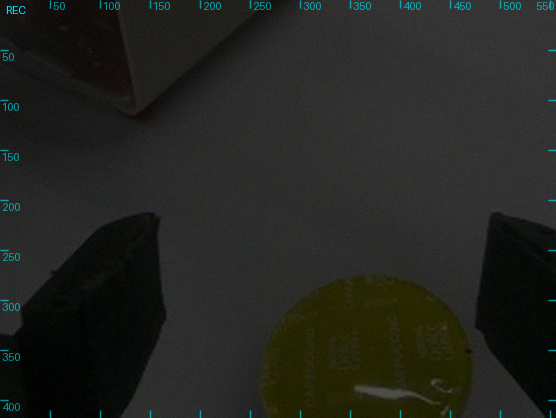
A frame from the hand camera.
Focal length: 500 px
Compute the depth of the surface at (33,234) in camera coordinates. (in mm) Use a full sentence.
The camera sees the surface at (33,234) at a depth of 182 millimetres.
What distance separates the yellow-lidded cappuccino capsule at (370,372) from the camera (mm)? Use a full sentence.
The range from the camera to the yellow-lidded cappuccino capsule at (370,372) is 121 millimetres.
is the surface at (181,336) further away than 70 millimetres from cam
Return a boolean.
true
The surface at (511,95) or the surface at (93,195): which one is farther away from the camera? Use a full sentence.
Comparing the surface at (93,195) and the surface at (511,95), the more distant object is the surface at (511,95).
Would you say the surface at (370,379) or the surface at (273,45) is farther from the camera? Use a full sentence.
Ranking the surface at (370,379) and the surface at (273,45) by depth, the farther comes out as the surface at (273,45).
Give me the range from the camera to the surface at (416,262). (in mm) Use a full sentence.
Seen from the camera, the surface at (416,262) lies at a depth of 186 millimetres.
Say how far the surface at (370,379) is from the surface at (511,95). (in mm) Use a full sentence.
Taking depth into account, the surface at (370,379) and the surface at (511,95) are 181 millimetres apart.
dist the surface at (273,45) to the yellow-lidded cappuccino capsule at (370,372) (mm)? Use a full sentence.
The surface at (273,45) and the yellow-lidded cappuccino capsule at (370,372) sit about 182 millimetres from each other.
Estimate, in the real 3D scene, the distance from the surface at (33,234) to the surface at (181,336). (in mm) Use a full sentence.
The estimated distance from the surface at (181,336) to the surface at (33,234) is 69 millimetres.
